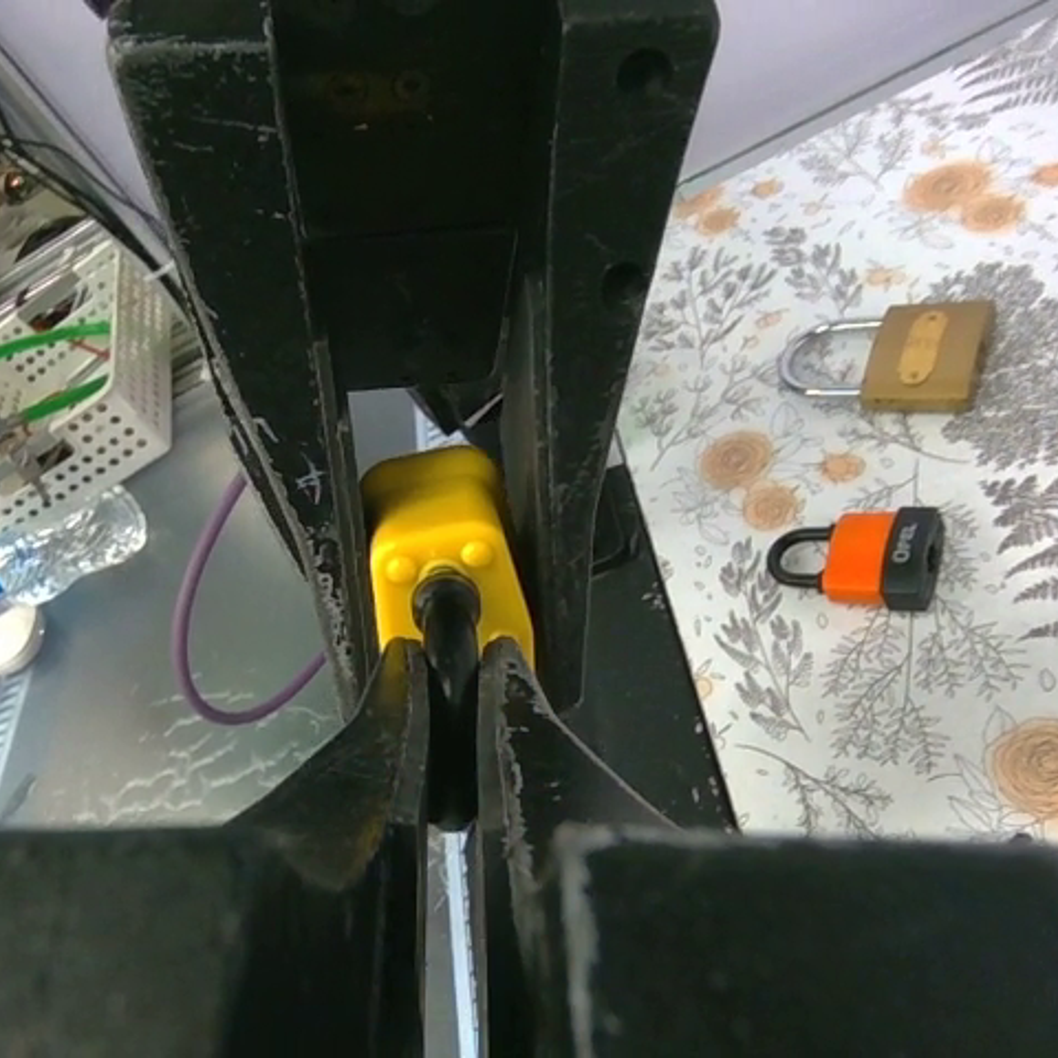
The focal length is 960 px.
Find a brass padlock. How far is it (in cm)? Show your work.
Position in the image: (922, 375)
Opposite edges: (781, 355), (984, 355)
Size in the image = 984 - 781 = 203 px
True size ≈ 10.3 cm
Depth = focal length × true size / size in the image = 960 × 10.3 / 203 = 48.7 cm
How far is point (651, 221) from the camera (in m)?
0.144
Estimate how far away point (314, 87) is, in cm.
13.9
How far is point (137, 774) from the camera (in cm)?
57.8
